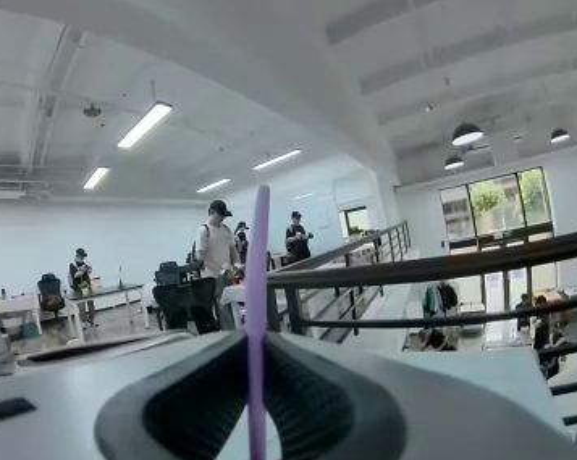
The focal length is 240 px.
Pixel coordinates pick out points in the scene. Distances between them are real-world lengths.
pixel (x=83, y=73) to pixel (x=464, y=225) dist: 25.9 ft.
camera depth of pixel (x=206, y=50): 3.1 ft.
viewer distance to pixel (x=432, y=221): 19.1 ft.
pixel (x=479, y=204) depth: 17.5 ft.
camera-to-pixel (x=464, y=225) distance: 18.1 ft.
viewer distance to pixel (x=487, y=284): 18.1 ft.
